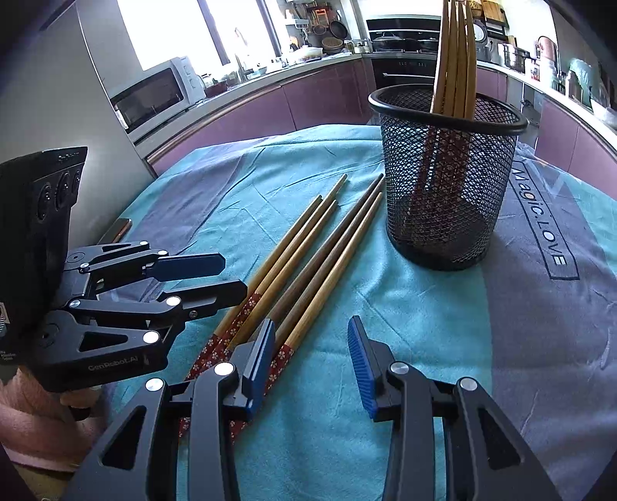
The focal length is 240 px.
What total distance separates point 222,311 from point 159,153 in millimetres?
610

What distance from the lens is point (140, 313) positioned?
0.287 ft

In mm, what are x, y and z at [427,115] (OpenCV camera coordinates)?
(46, -59, 70)

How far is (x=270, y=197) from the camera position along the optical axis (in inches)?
8.95

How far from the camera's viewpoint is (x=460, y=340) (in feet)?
0.337

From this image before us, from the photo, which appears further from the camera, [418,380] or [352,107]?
[352,107]

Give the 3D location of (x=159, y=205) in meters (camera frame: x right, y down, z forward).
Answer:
(-0.235, -0.095, 0.306)

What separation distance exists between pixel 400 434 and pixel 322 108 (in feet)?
5.062

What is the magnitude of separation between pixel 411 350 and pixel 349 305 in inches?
1.75

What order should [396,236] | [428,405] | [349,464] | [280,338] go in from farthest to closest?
[396,236], [280,338], [349,464], [428,405]

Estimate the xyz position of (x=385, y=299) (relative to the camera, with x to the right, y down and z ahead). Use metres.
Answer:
(0.044, 0.019, 0.131)

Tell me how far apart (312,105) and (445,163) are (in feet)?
4.380

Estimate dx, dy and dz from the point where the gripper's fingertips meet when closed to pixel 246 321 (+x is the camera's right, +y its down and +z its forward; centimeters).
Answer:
(-4.0, -0.3, 0.8)

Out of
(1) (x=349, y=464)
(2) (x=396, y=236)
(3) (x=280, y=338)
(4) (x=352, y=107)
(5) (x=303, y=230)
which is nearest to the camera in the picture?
(1) (x=349, y=464)

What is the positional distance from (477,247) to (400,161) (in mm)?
72

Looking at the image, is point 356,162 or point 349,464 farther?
point 356,162

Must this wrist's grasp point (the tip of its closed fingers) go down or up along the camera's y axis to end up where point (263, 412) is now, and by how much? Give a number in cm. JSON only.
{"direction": "down", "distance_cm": 4.1}

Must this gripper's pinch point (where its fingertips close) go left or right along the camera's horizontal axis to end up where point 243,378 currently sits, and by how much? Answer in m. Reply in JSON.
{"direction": "left", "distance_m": 0.024}

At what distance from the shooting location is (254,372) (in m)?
0.078

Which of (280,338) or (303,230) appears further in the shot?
(303,230)

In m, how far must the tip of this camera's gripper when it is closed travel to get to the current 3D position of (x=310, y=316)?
0.008

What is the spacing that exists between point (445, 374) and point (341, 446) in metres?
0.062

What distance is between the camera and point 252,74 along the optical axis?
1171 millimetres

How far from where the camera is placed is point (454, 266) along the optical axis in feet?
0.418

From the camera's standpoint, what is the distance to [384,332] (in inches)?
4.71

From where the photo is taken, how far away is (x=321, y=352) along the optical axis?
12.2cm

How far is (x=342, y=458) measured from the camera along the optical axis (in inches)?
3.27
